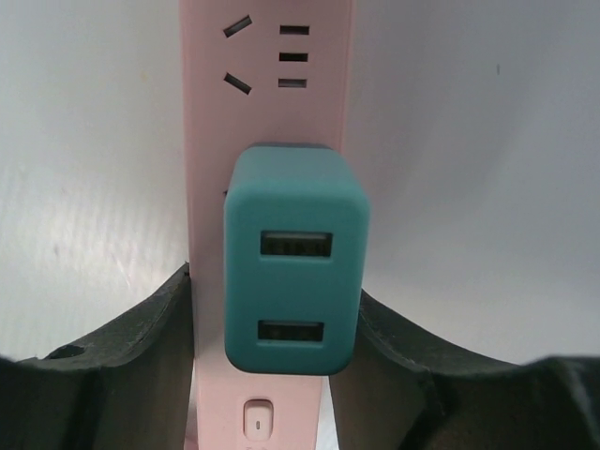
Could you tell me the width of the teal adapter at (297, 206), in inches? The width across the teal adapter at (297, 206) works out to 1.1 inches.
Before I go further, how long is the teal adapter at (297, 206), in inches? The overall length of the teal adapter at (297, 206) works out to 2.1 inches.
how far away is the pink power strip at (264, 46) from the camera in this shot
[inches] The estimated depth of the pink power strip at (264, 46) from the camera is 3.9 inches.
